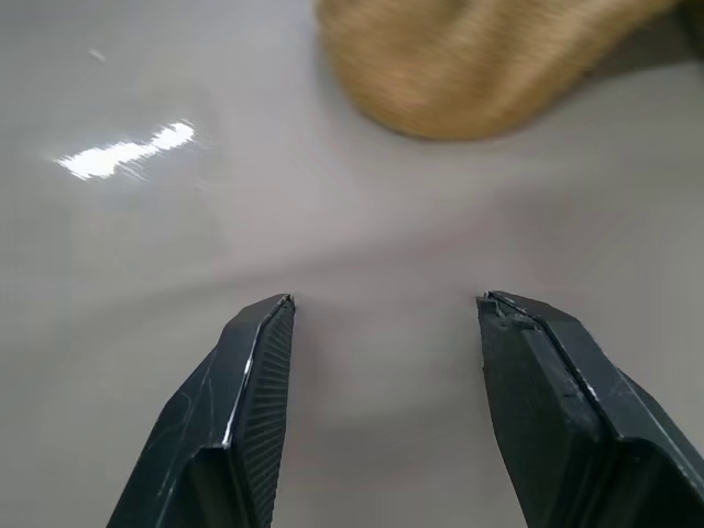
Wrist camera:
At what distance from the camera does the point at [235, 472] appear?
6.0 centimeters
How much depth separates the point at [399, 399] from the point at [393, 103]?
2.0 centimeters
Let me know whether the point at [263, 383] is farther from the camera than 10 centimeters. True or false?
false
